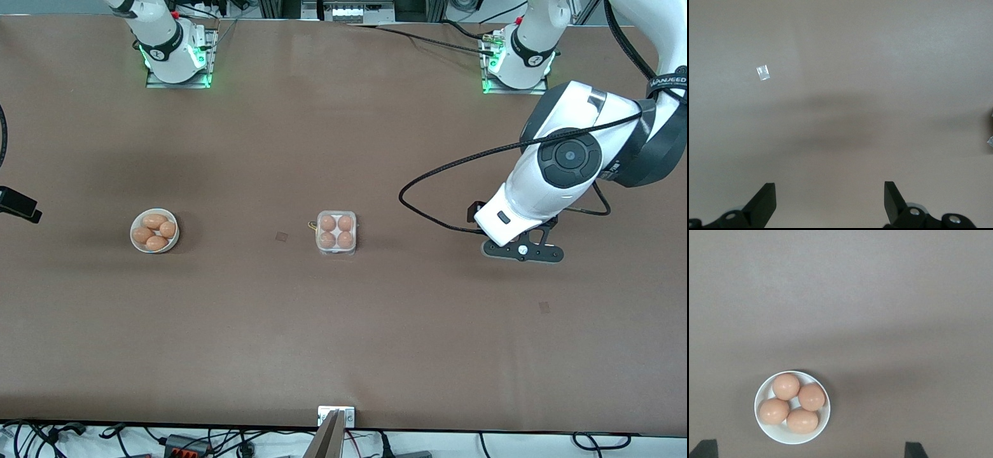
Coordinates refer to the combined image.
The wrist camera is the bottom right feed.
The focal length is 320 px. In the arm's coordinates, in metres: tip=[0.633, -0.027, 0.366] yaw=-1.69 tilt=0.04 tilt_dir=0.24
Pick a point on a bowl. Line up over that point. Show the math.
Bowl: at (792, 407)
Spot straight below the gripper: (830, 352)
Error right in the image ~ -0.063 m
Error up in the image ~ -0.088 m
Image right, in the arm's axes = (cos(yaw), sin(yaw)) = (cos(-1.69), sin(-1.69)) = (-0.119, -0.993)
Image up, in the arm's axes = (-sin(yaw), cos(yaw)) = (0.993, -0.119)
Move = error right * image right + error up * image up = -0.063 * (-0.119, -0.993) + (-0.088) * (0.993, -0.119) = (-0.080, 0.073) m
Target = tip + move = (0.633, -0.027) + (-0.080, 0.073) = (0.553, 0.046) m
Distance to move = sqrt((-0.080)**2 + 0.073**2) = 0.108 m
Lined up before the move (within 0.02 m)? 0.108 >= 0.02, so no
